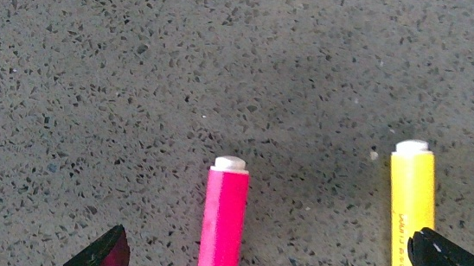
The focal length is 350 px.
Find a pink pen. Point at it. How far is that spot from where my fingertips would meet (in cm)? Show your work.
Where the fingertips would meet: at (261, 237), depth ~ 10.0 cm
Pink pen: at (227, 180), depth ~ 12.8 cm
Forward = object depth - fingertip depth = 12.8 - 10.0 = 2.8 cm
Right of the fingertips ~ -1.0 cm
Down from the fingertips ~ -1.5 cm
Total distance = sqrt(forward**2 + right**2 + down**2) = sqrt(2.8**2 + (-1.0)**2 + (-1.5)**2) = 3.3 cm
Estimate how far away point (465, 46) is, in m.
0.140
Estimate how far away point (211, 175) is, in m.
0.130
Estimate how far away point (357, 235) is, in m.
0.138
